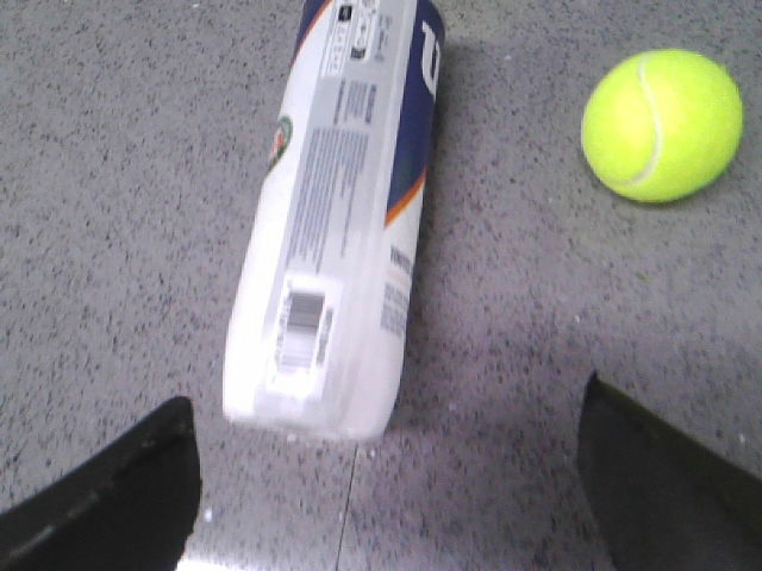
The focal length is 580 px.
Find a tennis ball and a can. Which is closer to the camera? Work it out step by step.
Tennis ball: pixel (662, 121), depth ≈ 24.5 cm
Can: pixel (318, 320), depth ≈ 21.7 cm
Comparison: 21.7 < 24.5
Closer: can
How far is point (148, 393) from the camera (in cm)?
28.8
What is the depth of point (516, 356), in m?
0.273
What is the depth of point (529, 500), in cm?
25.0
